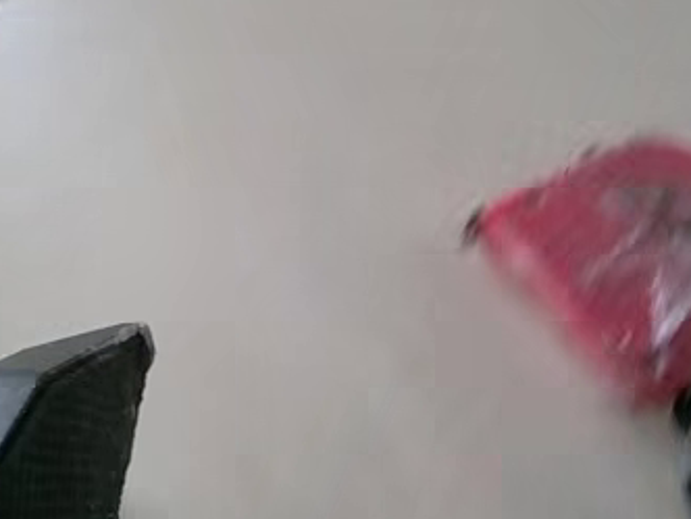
### How far off is the red tape measure @ <652, 261> from whoever took this picture?
169 mm

### What distance separates the surface at <80, 428> from the camera?
80 mm

### Estimate the distance from the camera to the surface at <577, 461>.
164 mm

### Distance, the red tape measure @ <652, 261> to the surface at <546, 288>?
22 mm

### Kindly provide the distance between the surface at <417, 461> and the surface at <436, 386>.
17 mm

